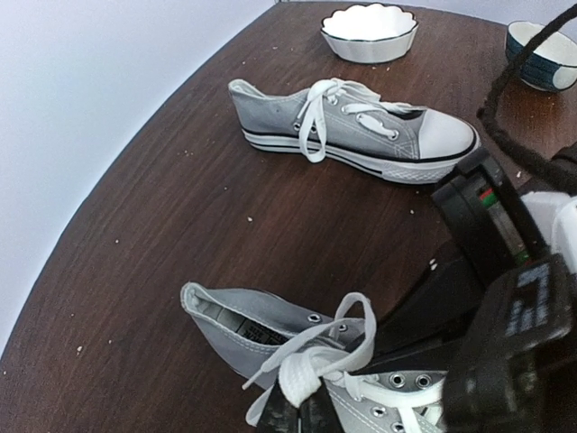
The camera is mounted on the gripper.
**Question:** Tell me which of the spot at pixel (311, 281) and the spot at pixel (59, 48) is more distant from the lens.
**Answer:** The spot at pixel (59, 48).

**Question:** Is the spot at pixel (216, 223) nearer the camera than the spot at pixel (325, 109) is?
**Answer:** No.

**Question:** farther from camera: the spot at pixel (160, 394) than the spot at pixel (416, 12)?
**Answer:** No.

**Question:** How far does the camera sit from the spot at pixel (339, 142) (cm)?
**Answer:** 27.0 centimetres.

